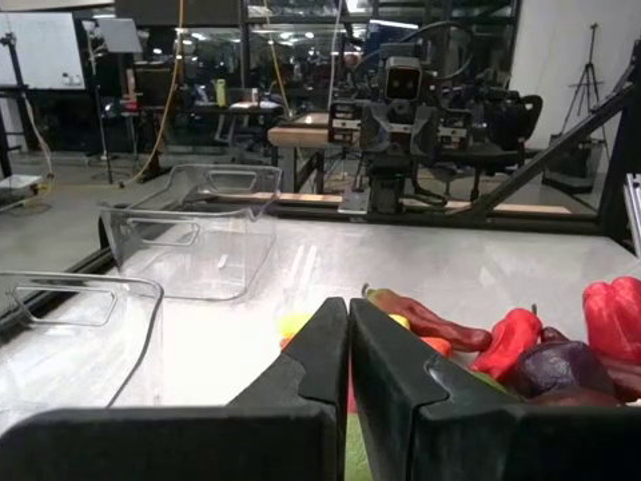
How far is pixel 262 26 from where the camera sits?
438.2cm

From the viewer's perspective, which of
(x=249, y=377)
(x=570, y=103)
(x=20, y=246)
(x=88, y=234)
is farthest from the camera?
(x=570, y=103)

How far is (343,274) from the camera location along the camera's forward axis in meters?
0.566

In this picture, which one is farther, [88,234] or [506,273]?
[88,234]

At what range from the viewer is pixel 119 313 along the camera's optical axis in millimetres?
462

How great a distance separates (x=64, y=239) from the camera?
3084 millimetres

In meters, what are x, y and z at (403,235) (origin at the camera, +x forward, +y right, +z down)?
(0.710, 0.135, -0.007)

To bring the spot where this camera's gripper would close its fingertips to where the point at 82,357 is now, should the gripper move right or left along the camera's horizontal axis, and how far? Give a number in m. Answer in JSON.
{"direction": "left", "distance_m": 0.227}

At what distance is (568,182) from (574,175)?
0.298ft

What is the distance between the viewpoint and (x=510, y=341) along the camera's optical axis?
1.221 ft

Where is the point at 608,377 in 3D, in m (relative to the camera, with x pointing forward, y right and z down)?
(0.308, 0.203, 0.097)

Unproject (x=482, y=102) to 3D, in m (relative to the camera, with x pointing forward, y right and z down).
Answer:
(2.165, 0.801, -0.684)

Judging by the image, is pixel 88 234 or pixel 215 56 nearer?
pixel 88 234

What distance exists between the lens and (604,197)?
714mm

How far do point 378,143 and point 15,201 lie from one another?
433.9 centimetres

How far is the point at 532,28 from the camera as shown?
4.864 metres

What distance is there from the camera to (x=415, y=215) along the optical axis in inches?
30.05

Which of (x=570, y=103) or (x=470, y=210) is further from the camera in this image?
(x=570, y=103)

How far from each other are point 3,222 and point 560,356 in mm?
4131

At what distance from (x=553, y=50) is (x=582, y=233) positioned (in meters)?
5.138

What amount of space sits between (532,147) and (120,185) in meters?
3.799

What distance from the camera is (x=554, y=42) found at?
4.859m

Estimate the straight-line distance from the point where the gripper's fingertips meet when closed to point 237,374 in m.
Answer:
0.291

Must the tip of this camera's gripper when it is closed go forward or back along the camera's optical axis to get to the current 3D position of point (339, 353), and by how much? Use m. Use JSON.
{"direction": "back", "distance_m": 0.035}

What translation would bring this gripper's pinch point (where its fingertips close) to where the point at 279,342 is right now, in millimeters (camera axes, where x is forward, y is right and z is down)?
(310, -47, 79)

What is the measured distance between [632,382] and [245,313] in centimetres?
35.0

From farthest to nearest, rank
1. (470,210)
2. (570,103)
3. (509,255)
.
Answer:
(570,103) > (470,210) > (509,255)
